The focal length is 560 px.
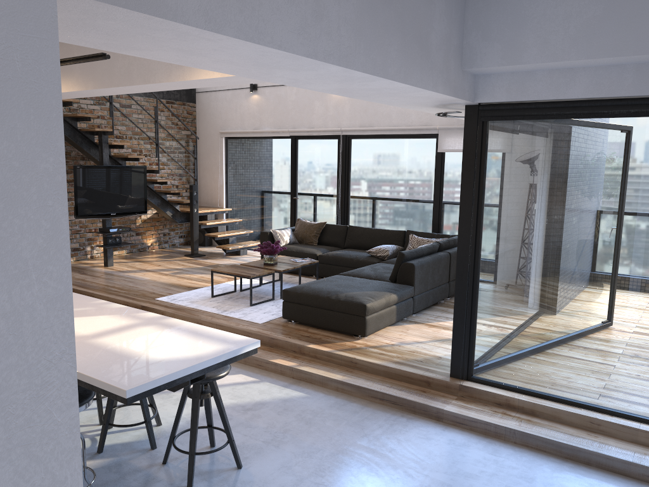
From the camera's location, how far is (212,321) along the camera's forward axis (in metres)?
5.74

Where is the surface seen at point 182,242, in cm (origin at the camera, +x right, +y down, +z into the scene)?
(-269, -18, 1068)

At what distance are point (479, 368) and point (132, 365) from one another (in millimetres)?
2694

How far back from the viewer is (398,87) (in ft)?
10.3

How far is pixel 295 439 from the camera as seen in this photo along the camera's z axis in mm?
3747

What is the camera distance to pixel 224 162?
10.4 metres

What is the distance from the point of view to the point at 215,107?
33.8ft

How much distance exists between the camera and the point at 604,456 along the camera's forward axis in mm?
3433

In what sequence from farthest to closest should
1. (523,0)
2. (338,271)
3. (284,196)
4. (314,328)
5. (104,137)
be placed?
(284,196)
(104,137)
(338,271)
(314,328)
(523,0)

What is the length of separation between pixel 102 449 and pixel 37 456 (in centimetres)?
322

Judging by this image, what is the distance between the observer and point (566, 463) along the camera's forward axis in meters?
3.51

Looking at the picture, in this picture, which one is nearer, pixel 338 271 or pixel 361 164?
pixel 338 271

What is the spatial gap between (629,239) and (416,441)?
190cm

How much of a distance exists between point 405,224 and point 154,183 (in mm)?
4173

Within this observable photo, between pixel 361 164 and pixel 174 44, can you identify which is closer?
pixel 174 44

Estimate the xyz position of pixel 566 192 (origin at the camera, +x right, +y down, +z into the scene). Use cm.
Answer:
(162, -40, 376)

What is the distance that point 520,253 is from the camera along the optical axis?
3.98 meters

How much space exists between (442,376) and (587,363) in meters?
1.05

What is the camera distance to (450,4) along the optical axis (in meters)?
3.38

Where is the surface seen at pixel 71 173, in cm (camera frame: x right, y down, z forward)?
(-392, -122, 869)

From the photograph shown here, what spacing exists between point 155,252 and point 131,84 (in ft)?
18.4

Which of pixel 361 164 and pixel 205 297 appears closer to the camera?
pixel 205 297

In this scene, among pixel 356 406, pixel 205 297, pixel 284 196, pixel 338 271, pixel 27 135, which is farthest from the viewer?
pixel 284 196
